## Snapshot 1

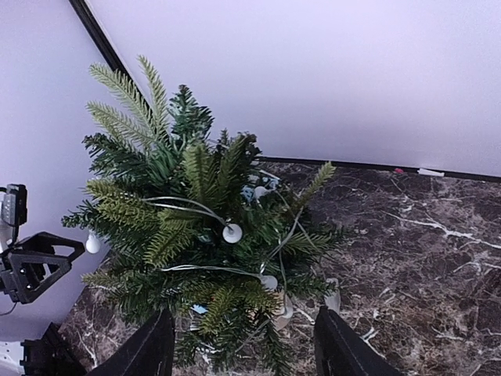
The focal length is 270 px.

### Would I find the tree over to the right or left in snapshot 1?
left

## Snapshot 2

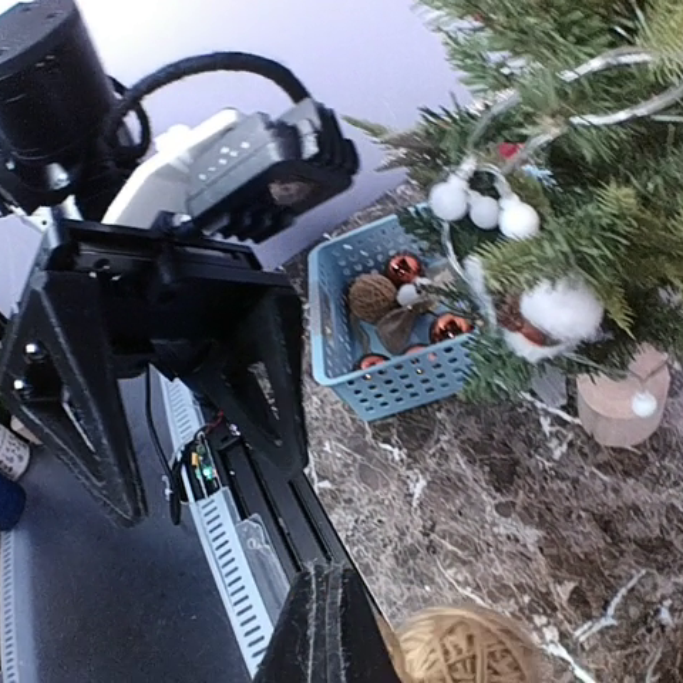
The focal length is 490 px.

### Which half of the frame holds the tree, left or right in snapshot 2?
right

